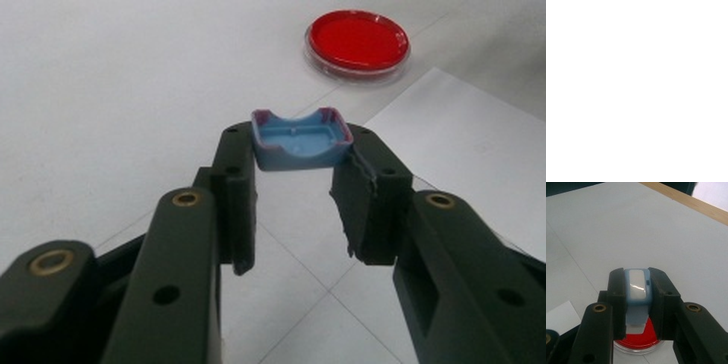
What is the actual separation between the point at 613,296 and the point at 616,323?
1.2cm

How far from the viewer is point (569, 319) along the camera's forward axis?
19.1 centimetres

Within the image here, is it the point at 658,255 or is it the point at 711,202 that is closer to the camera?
the point at 658,255

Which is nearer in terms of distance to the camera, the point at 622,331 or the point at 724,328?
the point at 622,331

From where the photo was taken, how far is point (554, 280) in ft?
0.75

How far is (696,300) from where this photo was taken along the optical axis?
0.731 feet

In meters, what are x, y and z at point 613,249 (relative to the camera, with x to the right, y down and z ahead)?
(-0.042, -0.041, 0.283)

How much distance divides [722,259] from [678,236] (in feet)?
0.28

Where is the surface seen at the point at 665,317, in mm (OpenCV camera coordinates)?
(11, 18, 68)

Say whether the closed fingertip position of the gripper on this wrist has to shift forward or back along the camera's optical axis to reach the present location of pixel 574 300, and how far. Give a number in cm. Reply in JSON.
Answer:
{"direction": "forward", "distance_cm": 9.7}

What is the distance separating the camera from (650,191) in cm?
45.4

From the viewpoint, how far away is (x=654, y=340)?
0.17 metres

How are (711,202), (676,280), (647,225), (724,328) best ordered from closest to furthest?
(724,328), (676,280), (647,225), (711,202)

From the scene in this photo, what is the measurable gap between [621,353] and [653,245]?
18.9cm

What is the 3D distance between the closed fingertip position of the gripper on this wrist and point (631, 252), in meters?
0.17

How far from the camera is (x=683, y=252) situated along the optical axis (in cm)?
28.7

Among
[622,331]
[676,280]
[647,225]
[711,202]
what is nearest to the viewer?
[622,331]

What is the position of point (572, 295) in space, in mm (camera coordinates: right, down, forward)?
(-86, 30, 214)

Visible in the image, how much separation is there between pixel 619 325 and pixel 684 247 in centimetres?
25.4

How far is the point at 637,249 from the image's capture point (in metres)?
0.29

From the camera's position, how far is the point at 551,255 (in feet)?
0.86

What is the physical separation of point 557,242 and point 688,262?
22.9 centimetres

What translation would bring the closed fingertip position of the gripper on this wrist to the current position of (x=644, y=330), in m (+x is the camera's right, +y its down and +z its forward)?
(0.010, 0.055, 0.065)

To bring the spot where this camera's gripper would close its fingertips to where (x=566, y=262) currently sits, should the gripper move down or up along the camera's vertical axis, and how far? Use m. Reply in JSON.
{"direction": "up", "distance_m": 0.024}

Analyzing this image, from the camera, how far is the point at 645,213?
14.60 inches

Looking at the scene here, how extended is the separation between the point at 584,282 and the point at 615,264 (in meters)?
0.06

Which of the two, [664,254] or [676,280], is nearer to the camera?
[676,280]
